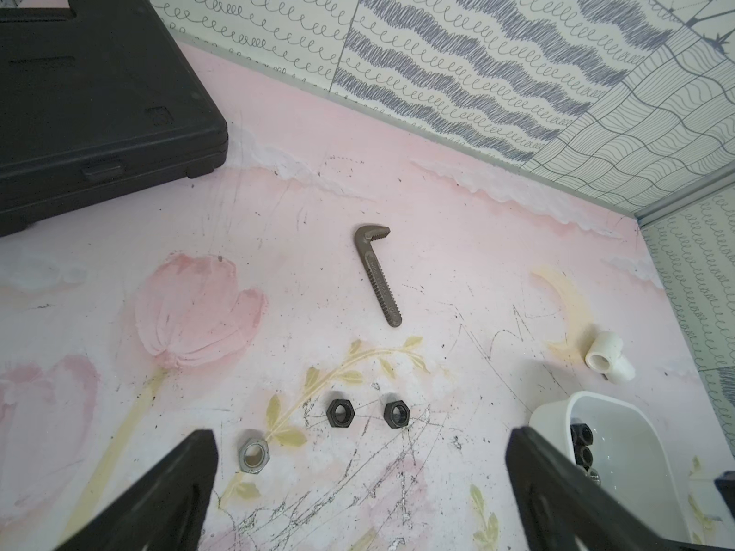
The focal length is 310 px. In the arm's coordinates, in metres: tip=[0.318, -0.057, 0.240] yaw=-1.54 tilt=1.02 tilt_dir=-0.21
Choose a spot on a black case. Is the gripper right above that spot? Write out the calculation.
Black case: pixel (58, 110)
Spot straight below the gripper: (270, 454)
Offset right in the picture ≈ -0.228 m
Offset up in the picture ≈ 0.253 m
Picture right, in the arm's axes = (cos(yaw), sin(yaw)) = (cos(-1.54), sin(-1.54)) = (0.031, -1.000)
Picture up, in the arm's axes = (-sin(yaw), cos(yaw)) = (1.000, 0.031)
Move = offset right × picture right + offset up × picture up = -0.228 × (0.031, -1.000) + 0.253 × (1.000, 0.031) = (0.246, 0.236) m
Target = tip + move = (0.318, -0.057) + (0.246, 0.236) = (0.564, 0.179) m
Length of the move = √(0.246² + 0.236²) = 0.341 m
Lined up (within 0.02 m)? 0.341 ≥ 0.02, so no
